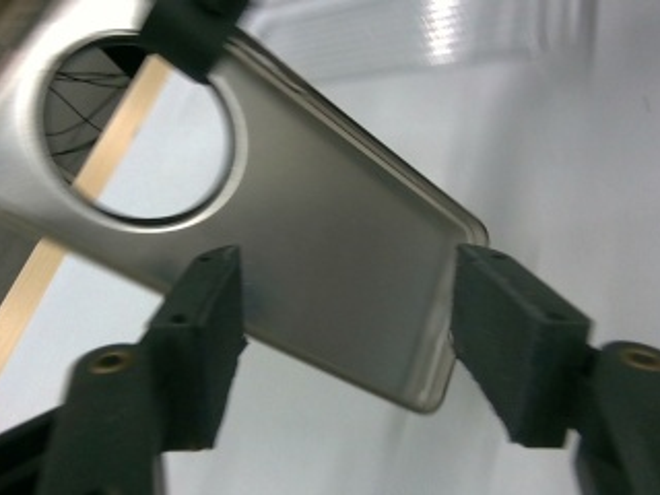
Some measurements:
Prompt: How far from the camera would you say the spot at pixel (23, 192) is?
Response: 109 mm

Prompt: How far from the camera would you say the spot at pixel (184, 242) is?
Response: 114 mm

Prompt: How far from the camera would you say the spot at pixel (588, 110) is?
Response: 254 mm

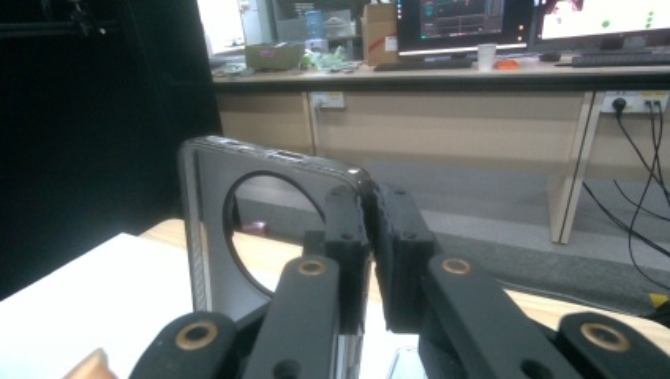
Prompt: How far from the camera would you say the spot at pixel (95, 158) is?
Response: 1322 mm

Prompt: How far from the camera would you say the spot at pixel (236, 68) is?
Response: 1970 mm

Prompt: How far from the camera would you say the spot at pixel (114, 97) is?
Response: 1384 mm

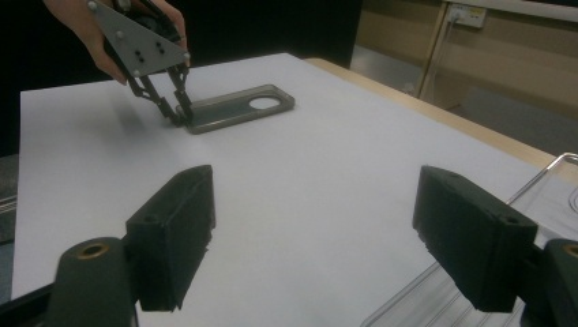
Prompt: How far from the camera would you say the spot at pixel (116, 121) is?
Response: 398 mm

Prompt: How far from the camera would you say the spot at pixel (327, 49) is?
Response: 1521 mm

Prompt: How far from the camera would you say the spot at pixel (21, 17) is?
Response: 681 mm

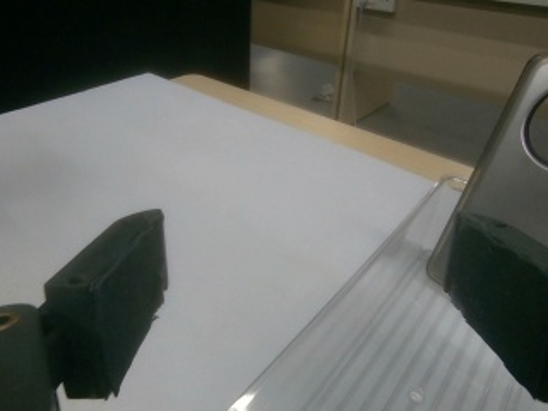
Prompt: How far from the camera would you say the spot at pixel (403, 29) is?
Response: 1553 mm

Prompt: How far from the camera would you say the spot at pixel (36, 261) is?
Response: 296 mm

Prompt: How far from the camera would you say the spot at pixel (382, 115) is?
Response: 2153 mm

